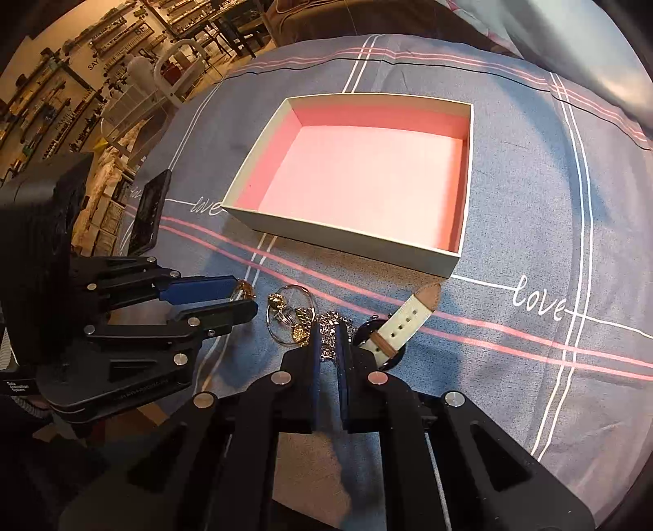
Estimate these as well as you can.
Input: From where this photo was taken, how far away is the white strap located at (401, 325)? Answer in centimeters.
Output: ~13.1 cm
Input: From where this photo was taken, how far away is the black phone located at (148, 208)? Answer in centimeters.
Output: ~34.0 cm
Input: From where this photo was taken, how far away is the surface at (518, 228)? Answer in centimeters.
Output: ~16.3 cm
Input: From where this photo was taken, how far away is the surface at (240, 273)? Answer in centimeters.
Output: ~24.1 cm
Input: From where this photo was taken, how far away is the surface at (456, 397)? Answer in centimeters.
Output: ~6.4 cm
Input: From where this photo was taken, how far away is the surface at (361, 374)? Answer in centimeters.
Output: ~8.4 cm
